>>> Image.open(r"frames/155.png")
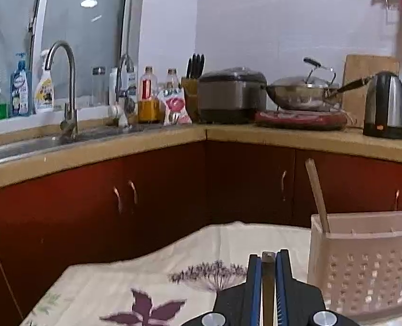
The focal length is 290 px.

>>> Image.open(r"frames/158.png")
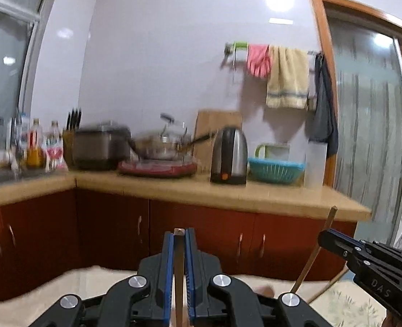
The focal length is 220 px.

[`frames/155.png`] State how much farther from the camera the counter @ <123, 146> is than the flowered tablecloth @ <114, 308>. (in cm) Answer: 41.0 centimetres.
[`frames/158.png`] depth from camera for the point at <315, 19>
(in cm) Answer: 107.1 centimetres.
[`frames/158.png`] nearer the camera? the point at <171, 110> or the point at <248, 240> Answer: The point at <248, 240>.
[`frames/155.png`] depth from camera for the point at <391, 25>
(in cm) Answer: 102.9 centimetres.
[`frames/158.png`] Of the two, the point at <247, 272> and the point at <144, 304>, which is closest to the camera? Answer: The point at <144, 304>.
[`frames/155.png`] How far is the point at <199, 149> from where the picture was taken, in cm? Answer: 108.4 centimetres.
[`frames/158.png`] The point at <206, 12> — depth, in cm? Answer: 122.7 centimetres.
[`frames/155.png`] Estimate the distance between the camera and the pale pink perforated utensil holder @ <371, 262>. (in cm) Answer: 29.0 centimetres.
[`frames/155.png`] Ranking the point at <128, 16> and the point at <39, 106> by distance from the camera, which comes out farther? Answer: The point at <128, 16>.
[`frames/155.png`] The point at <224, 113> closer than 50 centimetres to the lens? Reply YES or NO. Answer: NO.
